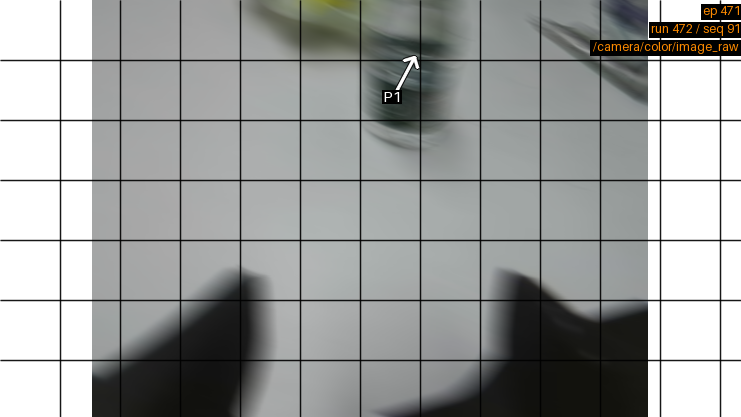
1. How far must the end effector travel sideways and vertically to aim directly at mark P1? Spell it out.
two centimetres right, four centimetres up
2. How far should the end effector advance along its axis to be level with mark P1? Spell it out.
twenty-two centimetres
